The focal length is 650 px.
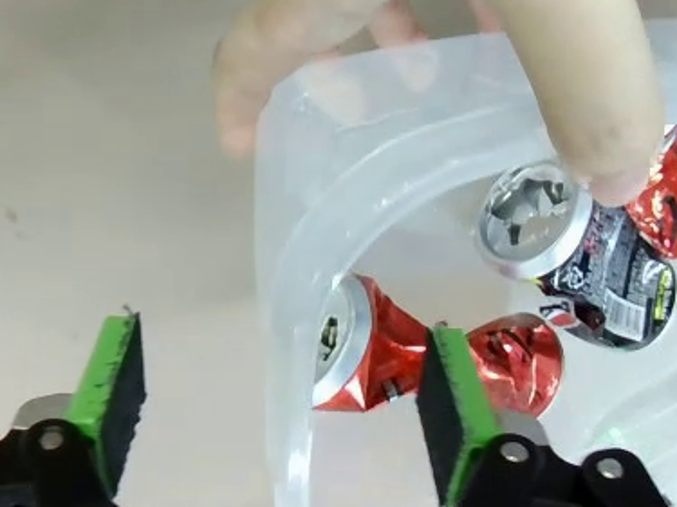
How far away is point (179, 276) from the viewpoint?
1.214ft

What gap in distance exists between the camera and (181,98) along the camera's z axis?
0.316 m

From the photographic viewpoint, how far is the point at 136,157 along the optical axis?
323 mm

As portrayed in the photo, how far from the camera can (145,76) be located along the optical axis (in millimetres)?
303

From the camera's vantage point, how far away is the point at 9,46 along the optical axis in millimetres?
269

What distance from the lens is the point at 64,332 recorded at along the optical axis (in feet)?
1.183

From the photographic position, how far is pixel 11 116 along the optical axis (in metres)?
0.286

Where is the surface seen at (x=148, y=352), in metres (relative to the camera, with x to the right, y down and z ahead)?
(-0.116, 0.063, 0.391)

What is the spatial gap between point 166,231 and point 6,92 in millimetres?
117

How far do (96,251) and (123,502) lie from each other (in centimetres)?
22.7

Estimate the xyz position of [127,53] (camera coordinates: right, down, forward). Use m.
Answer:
(-0.101, -0.096, 0.293)

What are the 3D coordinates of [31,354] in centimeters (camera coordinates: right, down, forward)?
(-18.2, 6.4, 35.9)

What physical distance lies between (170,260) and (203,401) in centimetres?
11.8

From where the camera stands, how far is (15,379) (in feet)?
1.197

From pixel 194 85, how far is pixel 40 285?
14.3cm

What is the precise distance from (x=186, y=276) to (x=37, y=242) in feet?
0.292

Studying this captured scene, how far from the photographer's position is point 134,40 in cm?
29.2
